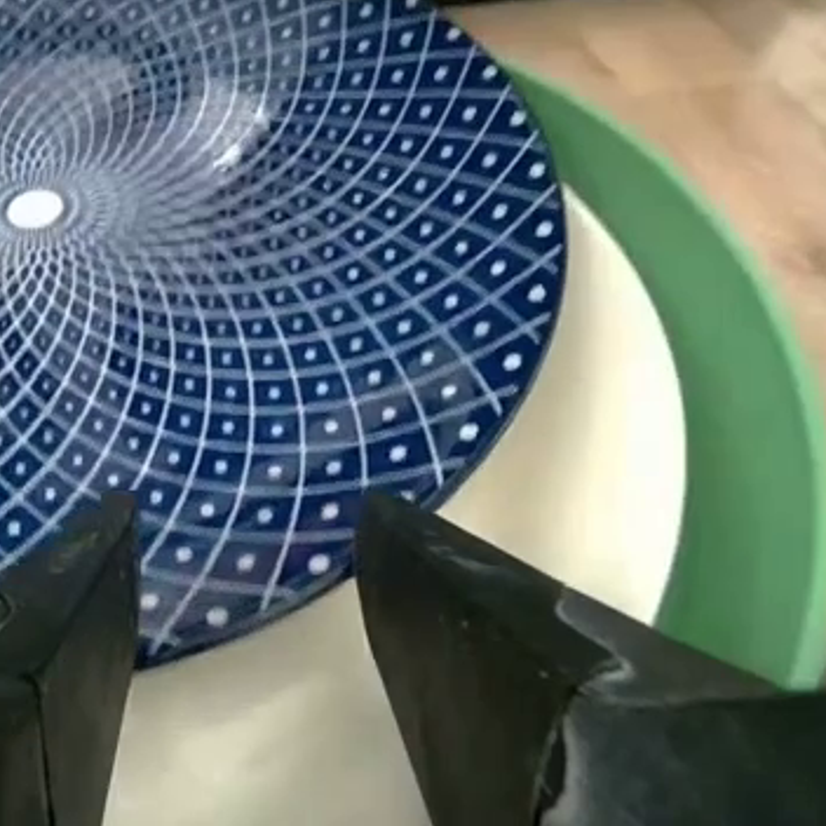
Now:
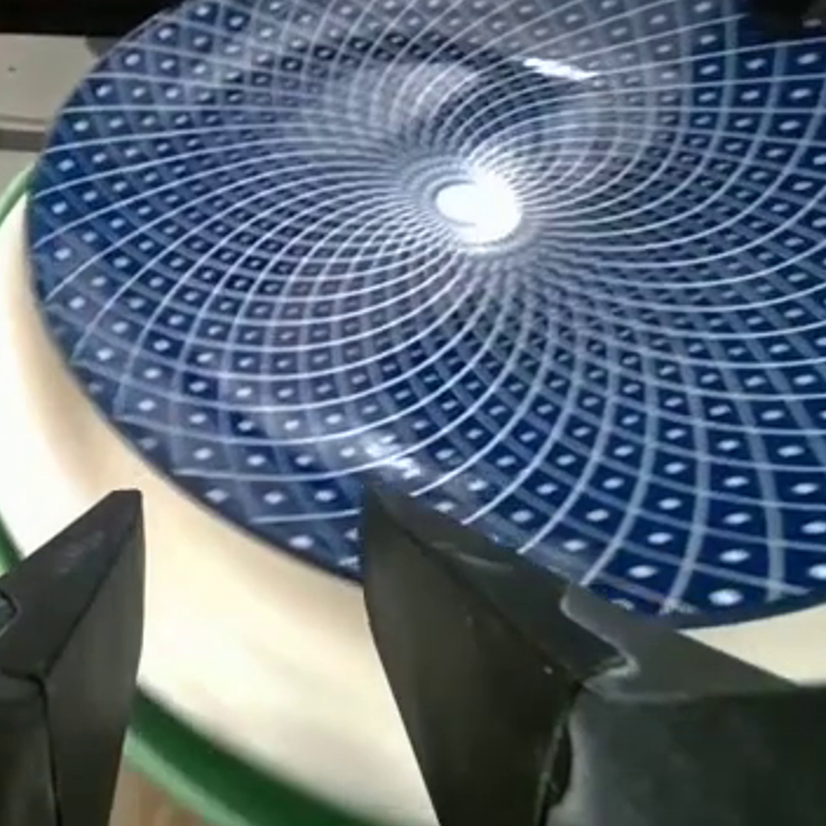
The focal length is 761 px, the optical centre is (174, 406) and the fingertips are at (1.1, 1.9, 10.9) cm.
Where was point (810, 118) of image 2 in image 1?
[373, 70]
